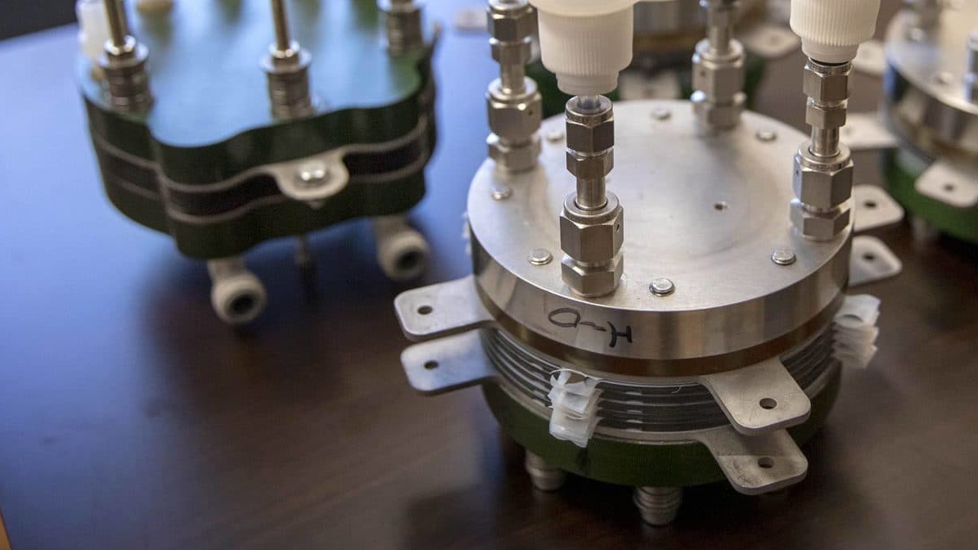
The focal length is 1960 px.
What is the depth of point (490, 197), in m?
0.65
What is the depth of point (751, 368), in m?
0.61
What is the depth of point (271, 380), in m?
0.69
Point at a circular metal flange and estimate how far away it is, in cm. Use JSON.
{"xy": [669, 239], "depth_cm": 62.7}
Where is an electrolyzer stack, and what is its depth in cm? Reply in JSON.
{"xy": [653, 244], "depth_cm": 62.5}
